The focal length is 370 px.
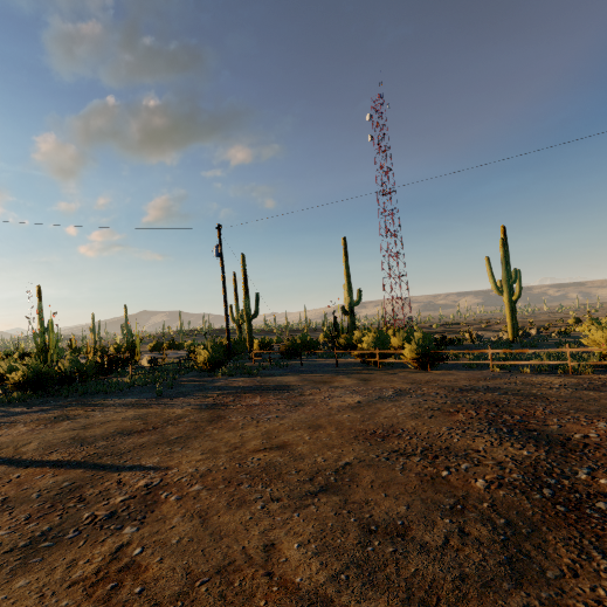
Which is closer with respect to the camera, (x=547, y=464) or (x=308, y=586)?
(x=308, y=586)

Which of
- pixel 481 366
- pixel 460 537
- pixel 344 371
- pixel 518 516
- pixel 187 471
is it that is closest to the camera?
pixel 460 537

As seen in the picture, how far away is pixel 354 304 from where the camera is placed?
102ft

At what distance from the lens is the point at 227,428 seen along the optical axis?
7.73m

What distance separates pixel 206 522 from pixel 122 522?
1.01 m

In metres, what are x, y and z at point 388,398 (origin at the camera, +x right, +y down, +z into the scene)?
(2.19, 2.52, 9.71)

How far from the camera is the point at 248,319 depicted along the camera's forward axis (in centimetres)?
3262

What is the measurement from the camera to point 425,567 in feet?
9.23

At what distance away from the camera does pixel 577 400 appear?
315 inches

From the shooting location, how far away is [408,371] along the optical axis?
16363mm

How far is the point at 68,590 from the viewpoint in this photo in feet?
9.27

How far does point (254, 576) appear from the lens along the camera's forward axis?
9.38 feet

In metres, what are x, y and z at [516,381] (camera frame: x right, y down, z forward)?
(6.41, 2.45, 11.53)

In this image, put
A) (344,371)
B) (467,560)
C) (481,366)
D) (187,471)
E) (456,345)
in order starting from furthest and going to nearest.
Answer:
(456,345) → (344,371) → (481,366) → (187,471) → (467,560)

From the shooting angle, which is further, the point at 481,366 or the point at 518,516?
the point at 481,366

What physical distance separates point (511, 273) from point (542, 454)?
31922 mm

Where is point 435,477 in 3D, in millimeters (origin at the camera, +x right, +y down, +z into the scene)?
(1586, 2135, 4507)

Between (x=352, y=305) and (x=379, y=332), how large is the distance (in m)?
5.11

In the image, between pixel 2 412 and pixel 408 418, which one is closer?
pixel 408 418

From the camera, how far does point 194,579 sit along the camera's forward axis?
9.44ft

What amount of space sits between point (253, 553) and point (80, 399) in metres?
13.2

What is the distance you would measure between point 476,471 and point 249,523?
279 centimetres

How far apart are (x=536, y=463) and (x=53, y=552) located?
5426 mm
